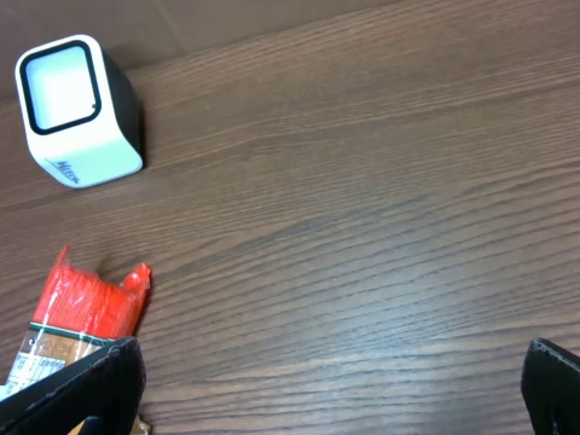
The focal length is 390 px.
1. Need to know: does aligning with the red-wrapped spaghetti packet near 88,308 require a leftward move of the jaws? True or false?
True.
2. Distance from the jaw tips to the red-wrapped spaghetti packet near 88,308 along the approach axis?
17.3 cm.
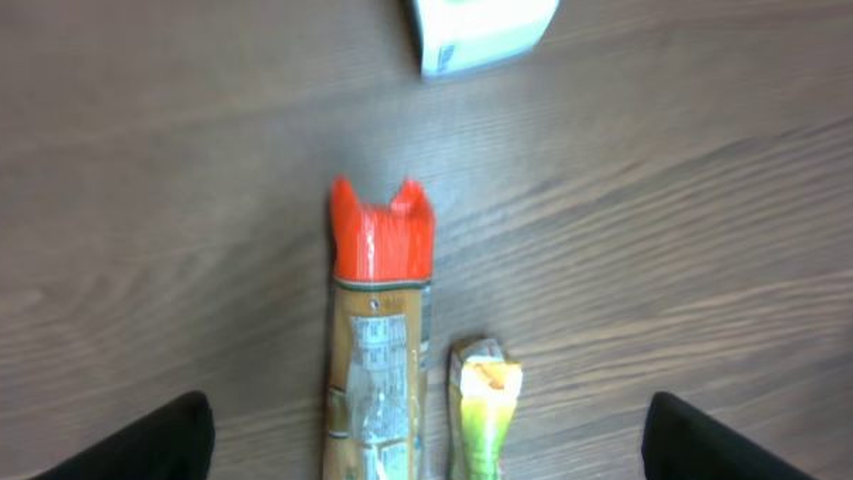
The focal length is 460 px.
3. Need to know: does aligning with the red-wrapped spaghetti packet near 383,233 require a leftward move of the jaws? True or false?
True.
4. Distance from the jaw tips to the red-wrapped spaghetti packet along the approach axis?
19.4 cm.
